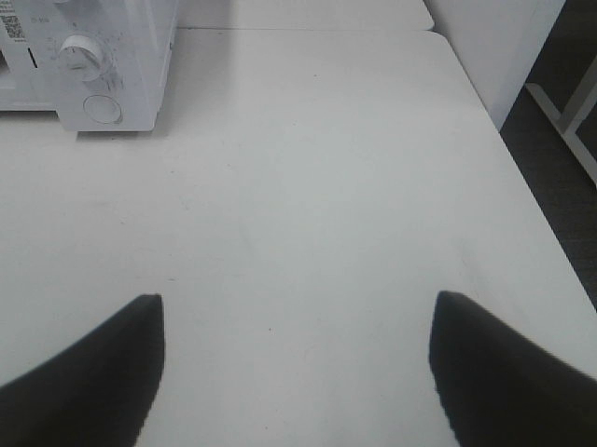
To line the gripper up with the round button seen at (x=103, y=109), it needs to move 190 mm to the left.
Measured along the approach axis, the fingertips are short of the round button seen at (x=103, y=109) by 382 mm.
